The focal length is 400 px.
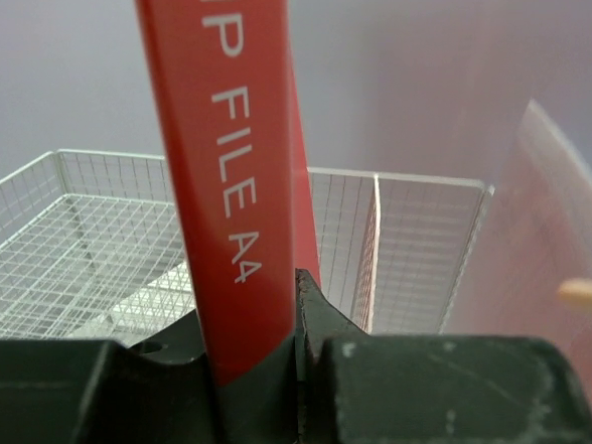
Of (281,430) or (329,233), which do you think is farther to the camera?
(329,233)

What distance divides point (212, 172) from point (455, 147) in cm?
34.6

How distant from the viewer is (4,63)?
386 millimetres

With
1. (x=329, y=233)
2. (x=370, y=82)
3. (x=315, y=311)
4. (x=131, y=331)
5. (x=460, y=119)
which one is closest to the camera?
(x=315, y=311)

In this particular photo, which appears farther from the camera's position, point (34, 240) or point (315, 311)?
point (34, 240)

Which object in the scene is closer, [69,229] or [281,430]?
[281,430]

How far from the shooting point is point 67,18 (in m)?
0.42

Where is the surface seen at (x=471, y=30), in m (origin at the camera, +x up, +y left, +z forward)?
(0.152, -0.140, 0.317)

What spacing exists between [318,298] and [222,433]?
0.141 ft

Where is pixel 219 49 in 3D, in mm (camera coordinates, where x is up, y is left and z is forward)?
(24, 11, 55)

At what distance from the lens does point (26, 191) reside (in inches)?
13.71

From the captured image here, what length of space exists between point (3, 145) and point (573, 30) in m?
0.52

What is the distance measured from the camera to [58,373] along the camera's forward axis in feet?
0.10

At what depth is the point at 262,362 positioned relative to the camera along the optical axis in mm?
78

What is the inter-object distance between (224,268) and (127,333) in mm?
479

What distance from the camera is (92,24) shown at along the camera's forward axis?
0.44 metres

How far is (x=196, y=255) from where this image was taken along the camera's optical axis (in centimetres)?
6.4

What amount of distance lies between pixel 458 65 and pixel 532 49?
54 millimetres

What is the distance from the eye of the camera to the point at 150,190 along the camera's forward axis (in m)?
0.40

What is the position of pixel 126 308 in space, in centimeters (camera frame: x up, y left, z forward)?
(-11.4, 22.4, 51.3)

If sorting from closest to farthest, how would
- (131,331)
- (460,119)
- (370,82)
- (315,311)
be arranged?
(315,311)
(460,119)
(370,82)
(131,331)

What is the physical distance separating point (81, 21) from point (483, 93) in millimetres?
419

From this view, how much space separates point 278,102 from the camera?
6.6 cm
